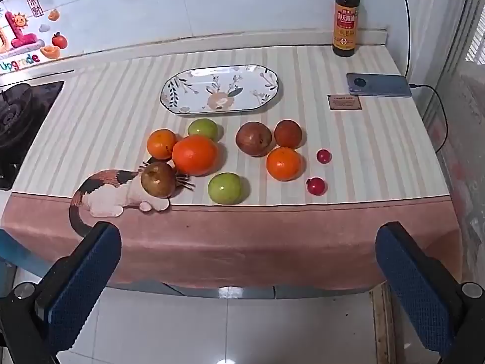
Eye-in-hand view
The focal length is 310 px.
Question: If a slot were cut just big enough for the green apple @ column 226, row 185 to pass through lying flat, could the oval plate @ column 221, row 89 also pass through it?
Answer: no

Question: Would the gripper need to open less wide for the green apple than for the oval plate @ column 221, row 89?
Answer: yes

